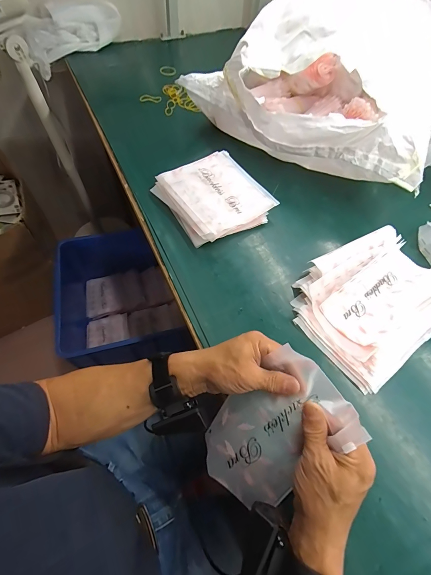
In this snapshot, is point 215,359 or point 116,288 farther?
point 116,288

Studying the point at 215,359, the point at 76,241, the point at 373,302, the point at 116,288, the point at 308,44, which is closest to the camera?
the point at 215,359

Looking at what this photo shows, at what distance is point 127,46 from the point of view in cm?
98.4

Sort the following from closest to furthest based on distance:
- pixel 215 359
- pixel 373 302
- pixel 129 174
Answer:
pixel 215 359 → pixel 373 302 → pixel 129 174

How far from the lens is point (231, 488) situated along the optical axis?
0.335 meters

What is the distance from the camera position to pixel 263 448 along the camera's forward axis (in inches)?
12.96

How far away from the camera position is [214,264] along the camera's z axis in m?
0.517

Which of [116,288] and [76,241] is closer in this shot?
[76,241]

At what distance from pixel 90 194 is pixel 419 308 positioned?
1461 mm

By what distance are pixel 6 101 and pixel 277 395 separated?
1.214 m

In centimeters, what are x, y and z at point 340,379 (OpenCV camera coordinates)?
(18.2, 13.4, 42.1)

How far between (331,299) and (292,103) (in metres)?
0.527

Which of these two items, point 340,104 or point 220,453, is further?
point 340,104

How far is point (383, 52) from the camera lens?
0.542 metres

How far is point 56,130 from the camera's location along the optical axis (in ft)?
3.586

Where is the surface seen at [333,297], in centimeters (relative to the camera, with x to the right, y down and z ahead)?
(19.2, 1.7, 46.8)

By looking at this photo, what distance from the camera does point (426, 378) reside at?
427 mm

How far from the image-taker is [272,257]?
53.3 centimetres

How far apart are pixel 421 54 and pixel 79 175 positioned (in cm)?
128.8

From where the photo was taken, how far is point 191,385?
355 millimetres

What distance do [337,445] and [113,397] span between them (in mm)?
256

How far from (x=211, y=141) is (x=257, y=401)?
0.660 m

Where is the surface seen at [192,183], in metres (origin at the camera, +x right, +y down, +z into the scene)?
(-0.047, -0.209, 0.580)
